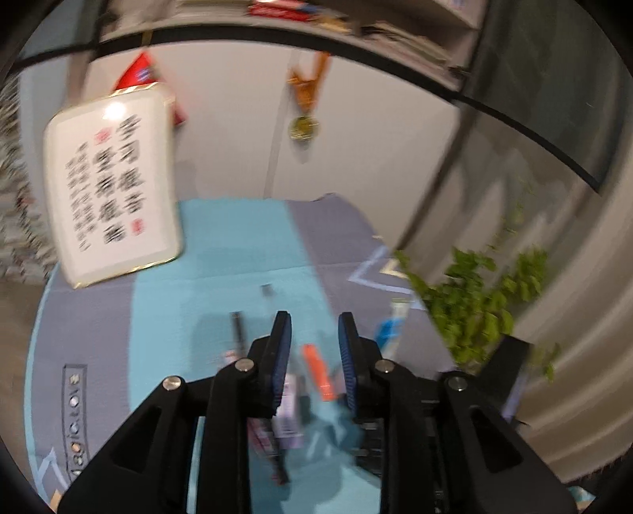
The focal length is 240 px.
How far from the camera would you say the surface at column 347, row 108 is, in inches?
About 20.4 in
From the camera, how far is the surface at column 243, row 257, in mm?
About 332 mm
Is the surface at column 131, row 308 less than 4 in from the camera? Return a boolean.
False
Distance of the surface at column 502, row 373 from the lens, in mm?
About 97 mm
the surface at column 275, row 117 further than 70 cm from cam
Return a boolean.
False
